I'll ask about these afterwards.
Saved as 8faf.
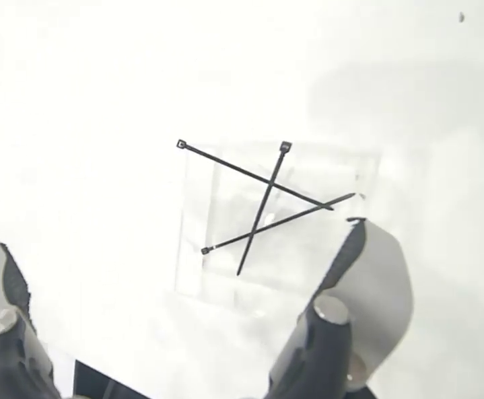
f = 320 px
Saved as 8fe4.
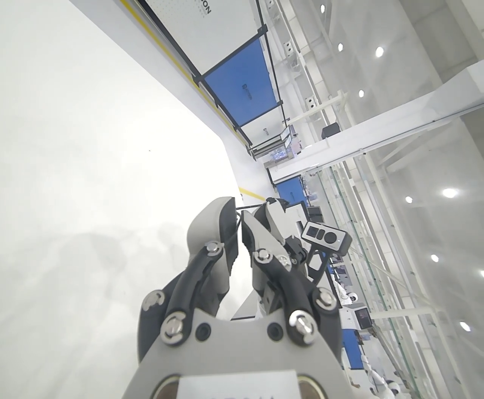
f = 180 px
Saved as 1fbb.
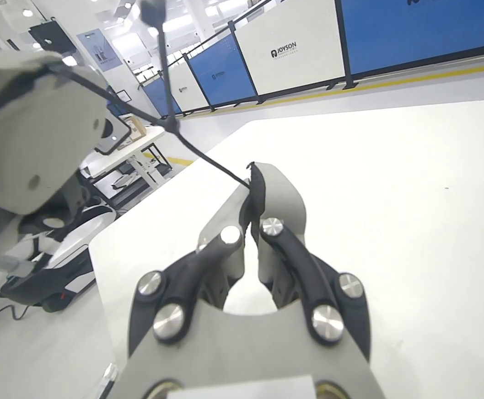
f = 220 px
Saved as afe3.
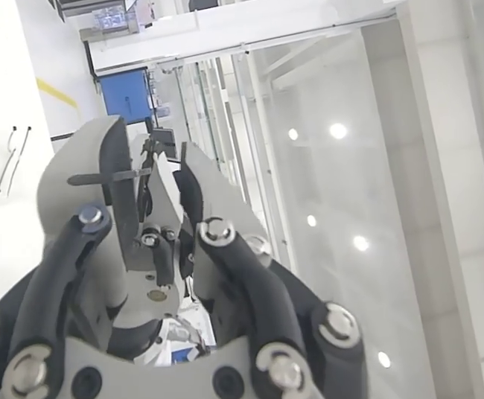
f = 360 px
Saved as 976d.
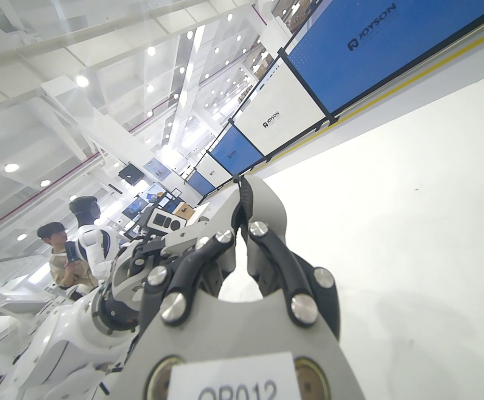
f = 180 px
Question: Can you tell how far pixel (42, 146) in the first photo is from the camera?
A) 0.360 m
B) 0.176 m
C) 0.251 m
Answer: C

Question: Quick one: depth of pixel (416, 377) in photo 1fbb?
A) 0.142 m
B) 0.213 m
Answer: A

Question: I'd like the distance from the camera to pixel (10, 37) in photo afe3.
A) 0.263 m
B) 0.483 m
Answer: B

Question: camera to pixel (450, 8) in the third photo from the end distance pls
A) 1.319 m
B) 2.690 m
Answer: A

